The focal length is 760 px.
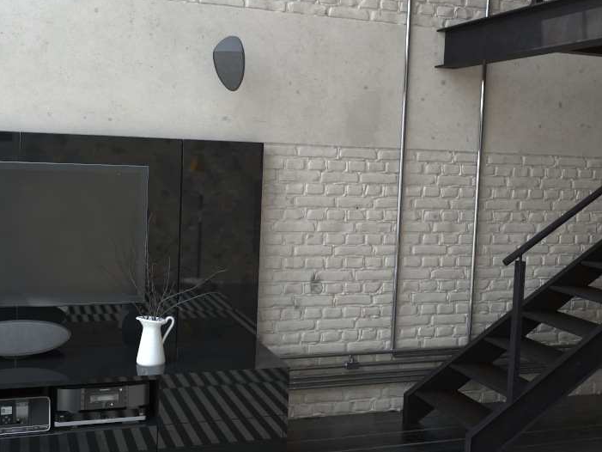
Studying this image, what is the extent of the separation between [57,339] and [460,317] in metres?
2.65

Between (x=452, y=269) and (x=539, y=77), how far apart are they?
4.73 ft

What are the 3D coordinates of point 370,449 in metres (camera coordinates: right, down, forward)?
(0.40, 1.28, 4.39)

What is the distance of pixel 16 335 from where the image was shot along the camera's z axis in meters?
3.86

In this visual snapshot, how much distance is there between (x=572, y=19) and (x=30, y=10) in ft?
9.24

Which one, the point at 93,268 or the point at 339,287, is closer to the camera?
the point at 93,268

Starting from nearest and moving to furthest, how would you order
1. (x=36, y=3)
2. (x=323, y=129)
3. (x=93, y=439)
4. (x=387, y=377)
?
(x=93, y=439) < (x=36, y=3) < (x=323, y=129) < (x=387, y=377)

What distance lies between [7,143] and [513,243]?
3320mm

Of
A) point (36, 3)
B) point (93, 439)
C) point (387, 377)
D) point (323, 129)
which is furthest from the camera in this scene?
point (387, 377)

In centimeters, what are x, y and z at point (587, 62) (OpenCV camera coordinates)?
(200, -114, 531)

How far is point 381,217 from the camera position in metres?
4.88

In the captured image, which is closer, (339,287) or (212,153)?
(212,153)

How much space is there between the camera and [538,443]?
461 cm

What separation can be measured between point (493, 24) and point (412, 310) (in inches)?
73.9

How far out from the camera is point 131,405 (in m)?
3.79

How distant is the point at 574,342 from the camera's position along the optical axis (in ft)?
18.1

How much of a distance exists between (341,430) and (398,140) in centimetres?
184

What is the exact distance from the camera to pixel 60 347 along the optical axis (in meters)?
4.18

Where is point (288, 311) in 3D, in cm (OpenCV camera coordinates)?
(-8, 53, 473)

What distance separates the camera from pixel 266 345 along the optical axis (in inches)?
185

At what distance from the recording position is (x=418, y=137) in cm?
491

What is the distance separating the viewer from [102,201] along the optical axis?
4109 mm

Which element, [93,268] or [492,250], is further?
[492,250]
